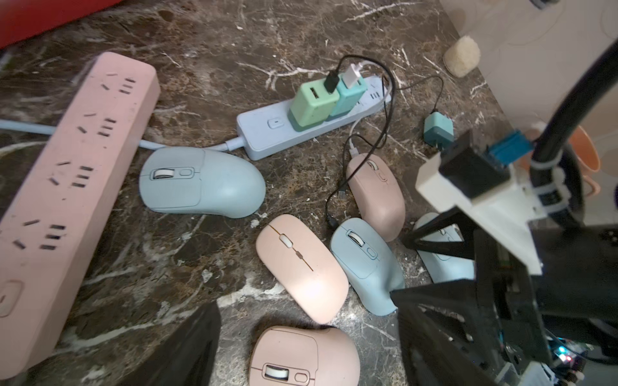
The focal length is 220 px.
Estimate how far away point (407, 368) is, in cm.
9.0
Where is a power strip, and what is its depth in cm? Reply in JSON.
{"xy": [263, 134], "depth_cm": 23.2}
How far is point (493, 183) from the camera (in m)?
0.130
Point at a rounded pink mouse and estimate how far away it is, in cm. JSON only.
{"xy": [305, 357], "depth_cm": 18.2}
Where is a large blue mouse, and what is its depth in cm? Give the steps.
Position in the image: (200, 182)
Edges: (200, 213), (205, 149)
Apparent size = sqrt((205 - 200)^2 + (213 - 149)^2) = 64 px
Physical size ≈ 5.5 cm
Depth = focal length * physical size / apparent size = 220 * 5.5 / 64 = 18.9 cm
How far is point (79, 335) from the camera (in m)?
0.162
